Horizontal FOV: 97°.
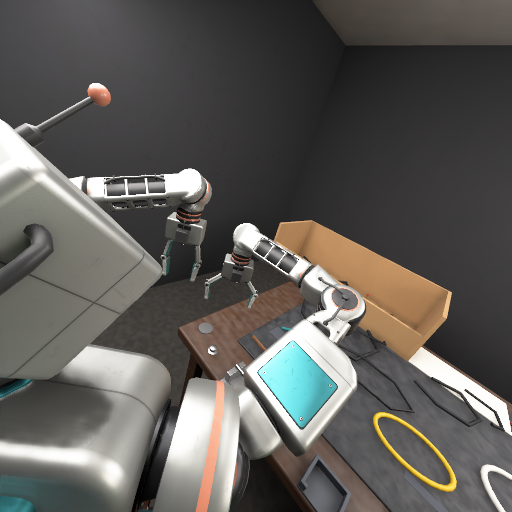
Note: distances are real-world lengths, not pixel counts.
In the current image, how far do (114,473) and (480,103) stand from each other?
280.5 cm

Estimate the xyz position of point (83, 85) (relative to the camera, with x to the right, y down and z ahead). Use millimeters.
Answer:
(-913, -902, 1183)

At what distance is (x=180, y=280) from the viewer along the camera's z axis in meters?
2.403

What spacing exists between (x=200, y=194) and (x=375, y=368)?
3.621 feet

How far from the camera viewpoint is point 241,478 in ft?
0.981

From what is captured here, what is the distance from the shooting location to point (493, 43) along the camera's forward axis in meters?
1.640

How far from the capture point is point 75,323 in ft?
0.740

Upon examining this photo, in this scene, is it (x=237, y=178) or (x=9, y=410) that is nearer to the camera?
(x=9, y=410)

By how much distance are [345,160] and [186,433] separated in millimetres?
2778

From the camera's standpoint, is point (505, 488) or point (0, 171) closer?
point (0, 171)

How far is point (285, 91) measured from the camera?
6.853ft

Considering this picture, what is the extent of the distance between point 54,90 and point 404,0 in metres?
2.248

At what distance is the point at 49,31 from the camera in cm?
102.4

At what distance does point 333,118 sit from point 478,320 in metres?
2.424

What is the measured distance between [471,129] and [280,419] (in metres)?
2.572

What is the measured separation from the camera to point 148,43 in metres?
1.274

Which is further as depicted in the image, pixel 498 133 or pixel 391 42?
pixel 391 42

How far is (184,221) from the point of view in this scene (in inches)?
22.88

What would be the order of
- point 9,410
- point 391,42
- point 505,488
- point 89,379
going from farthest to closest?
point 391,42 → point 505,488 → point 89,379 → point 9,410

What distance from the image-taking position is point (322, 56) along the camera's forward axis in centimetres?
217.7

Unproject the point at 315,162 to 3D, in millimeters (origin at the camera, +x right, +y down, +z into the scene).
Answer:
(726, -1141, 2729)

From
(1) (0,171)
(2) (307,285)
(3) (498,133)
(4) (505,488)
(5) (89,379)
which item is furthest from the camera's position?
(3) (498,133)

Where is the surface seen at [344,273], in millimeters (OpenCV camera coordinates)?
(718, 142, 1814)
